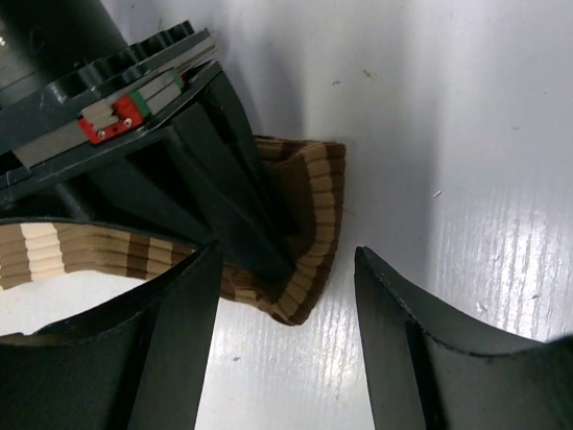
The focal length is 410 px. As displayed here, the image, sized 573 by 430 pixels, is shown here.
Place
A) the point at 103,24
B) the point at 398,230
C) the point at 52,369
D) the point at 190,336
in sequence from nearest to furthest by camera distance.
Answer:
the point at 52,369 < the point at 190,336 < the point at 103,24 < the point at 398,230

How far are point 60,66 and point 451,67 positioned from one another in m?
0.141

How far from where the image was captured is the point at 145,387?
0.269 feet

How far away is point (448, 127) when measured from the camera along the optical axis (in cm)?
16.3

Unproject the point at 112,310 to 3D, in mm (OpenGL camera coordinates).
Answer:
(-37, -20, -88)

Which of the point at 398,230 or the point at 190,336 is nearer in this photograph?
the point at 190,336

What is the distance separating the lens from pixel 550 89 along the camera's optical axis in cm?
14.9

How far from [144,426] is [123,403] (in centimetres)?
1.3

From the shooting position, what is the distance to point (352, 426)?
7.48 inches

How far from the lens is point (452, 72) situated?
0.161 metres

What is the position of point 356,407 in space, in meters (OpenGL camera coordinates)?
(0.032, -0.089, -0.188)

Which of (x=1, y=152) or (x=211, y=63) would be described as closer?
(x=1, y=152)

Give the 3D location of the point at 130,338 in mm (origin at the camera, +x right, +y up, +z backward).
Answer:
(-28, -22, -75)

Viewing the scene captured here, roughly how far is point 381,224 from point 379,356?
0.272 feet

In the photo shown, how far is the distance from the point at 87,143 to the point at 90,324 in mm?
70

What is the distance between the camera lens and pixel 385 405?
3.72 inches

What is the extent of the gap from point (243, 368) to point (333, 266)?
71mm

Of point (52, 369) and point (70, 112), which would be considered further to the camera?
point (70, 112)

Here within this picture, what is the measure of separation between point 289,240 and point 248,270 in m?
0.022

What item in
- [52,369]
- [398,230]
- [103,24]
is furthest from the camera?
[398,230]

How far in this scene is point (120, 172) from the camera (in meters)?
0.149

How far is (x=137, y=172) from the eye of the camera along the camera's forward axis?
0.146m

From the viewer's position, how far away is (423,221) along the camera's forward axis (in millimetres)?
170
